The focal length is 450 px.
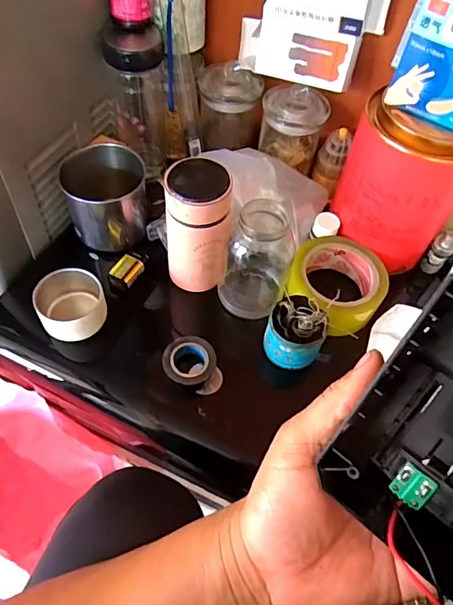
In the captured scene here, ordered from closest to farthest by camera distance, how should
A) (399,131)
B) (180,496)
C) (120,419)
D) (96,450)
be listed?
(180,496) < (399,131) < (120,419) < (96,450)

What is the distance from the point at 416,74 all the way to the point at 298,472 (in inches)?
13.96

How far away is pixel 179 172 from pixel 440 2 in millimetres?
288

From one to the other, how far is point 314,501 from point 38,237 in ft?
1.438

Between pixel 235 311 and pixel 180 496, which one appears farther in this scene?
pixel 235 311

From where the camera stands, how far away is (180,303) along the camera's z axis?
0.582m

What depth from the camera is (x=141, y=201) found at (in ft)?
1.687

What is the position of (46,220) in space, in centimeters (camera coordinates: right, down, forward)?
(-20.8, -9.5, 52.5)

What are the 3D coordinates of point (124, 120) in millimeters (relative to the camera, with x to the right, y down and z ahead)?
(-122, -216, 539)

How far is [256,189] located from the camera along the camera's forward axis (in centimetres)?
51.2

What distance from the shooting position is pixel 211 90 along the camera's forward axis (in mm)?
548

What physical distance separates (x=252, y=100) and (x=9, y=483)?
2.317ft

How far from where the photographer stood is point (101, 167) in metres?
0.505

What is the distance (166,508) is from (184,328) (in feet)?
0.838

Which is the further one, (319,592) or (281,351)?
(281,351)

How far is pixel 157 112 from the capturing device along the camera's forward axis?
0.562 metres

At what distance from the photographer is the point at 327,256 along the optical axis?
530mm

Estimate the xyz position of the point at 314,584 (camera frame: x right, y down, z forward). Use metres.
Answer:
(0.044, 0.142, 0.229)

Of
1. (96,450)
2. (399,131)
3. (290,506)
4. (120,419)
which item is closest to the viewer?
(290,506)

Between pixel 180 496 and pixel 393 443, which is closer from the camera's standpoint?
pixel 393 443

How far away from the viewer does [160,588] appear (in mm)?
238

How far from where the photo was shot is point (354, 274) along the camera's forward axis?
1.747 feet

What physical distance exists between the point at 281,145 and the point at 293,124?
4.1cm
